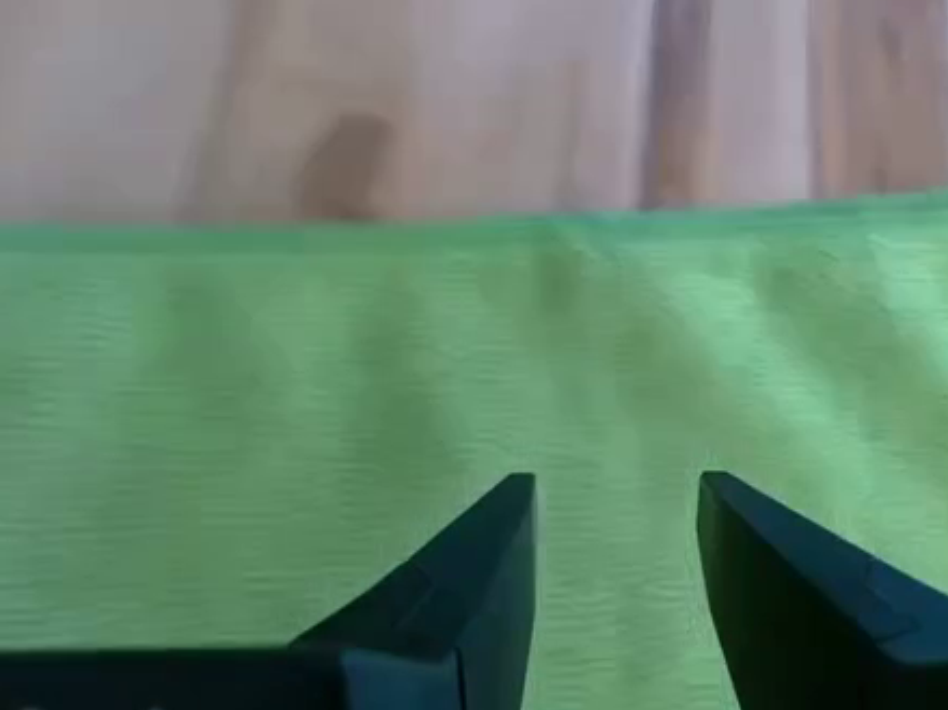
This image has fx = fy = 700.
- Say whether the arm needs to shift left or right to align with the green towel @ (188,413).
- For the green towel @ (188,413), it's left.
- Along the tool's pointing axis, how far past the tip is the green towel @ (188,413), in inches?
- About 1.0 in.
